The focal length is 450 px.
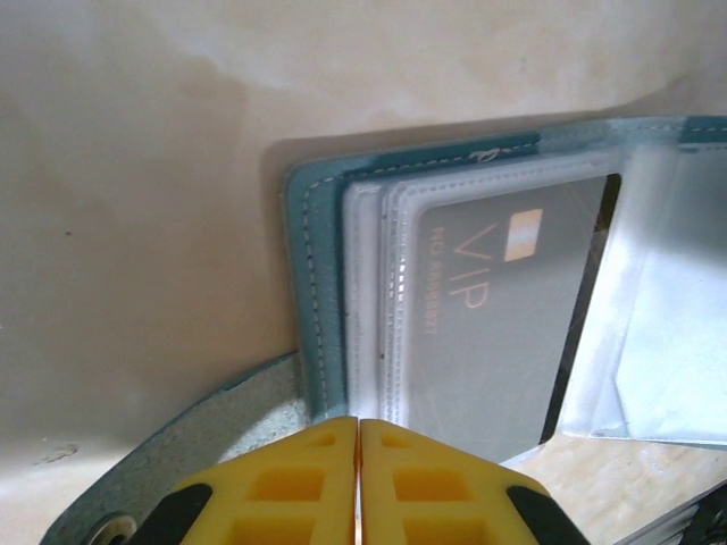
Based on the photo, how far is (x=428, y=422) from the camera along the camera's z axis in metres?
0.111

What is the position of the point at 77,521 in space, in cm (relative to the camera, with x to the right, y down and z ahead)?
(-5.1, 4.5, 8.1)

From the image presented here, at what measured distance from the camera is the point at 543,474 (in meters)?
0.176

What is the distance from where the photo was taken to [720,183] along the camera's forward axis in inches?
4.06

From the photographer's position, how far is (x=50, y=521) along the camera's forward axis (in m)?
0.091

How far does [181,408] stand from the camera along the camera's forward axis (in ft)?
0.303

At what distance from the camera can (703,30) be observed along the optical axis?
0.356 ft

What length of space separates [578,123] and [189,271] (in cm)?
9.3

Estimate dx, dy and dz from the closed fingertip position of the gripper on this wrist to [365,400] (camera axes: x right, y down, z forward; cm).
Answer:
(0.1, -0.6, 0.7)

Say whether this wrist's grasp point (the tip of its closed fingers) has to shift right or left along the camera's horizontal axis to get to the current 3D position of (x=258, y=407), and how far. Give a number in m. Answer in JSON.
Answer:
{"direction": "left", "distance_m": 0.022}

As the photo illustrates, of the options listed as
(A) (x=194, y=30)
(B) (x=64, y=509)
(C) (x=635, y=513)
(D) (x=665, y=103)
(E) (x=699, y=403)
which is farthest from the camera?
(C) (x=635, y=513)

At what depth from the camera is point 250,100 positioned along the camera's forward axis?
0.073 m

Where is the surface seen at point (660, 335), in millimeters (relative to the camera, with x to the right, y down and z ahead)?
(86, 17, 126)

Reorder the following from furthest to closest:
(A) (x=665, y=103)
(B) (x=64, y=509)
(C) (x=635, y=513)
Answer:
(C) (x=635, y=513) → (A) (x=665, y=103) → (B) (x=64, y=509)

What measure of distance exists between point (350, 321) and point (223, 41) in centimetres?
5.4

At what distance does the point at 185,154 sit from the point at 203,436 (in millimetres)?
56

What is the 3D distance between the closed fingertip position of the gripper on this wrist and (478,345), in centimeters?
3.5

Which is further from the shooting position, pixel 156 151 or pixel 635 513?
pixel 635 513

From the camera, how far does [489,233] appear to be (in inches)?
3.59

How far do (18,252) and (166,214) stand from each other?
0.022m

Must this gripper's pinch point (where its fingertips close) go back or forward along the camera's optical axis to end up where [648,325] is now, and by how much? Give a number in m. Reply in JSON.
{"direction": "forward", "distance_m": 0.031}

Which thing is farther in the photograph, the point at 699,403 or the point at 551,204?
the point at 699,403

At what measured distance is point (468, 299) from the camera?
9.7 cm

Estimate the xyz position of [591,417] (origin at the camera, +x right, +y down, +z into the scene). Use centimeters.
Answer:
(7.5, 4.5, 14.2)

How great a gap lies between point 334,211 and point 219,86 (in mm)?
28

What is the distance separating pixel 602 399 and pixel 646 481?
137mm

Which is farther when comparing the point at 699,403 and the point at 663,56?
the point at 699,403
